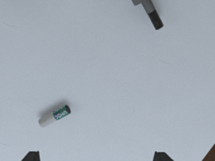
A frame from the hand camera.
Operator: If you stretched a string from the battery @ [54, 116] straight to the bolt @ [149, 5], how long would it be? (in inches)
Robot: Approximately 7.3 in.
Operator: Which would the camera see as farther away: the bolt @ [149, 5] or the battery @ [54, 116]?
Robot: The battery, I'd say.
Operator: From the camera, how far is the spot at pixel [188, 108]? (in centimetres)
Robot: Close to 28.3 cm.
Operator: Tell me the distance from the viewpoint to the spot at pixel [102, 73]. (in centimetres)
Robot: The spot at pixel [102, 73] sits about 24.7 cm away.
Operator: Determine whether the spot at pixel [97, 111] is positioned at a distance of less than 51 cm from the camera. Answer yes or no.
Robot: Yes
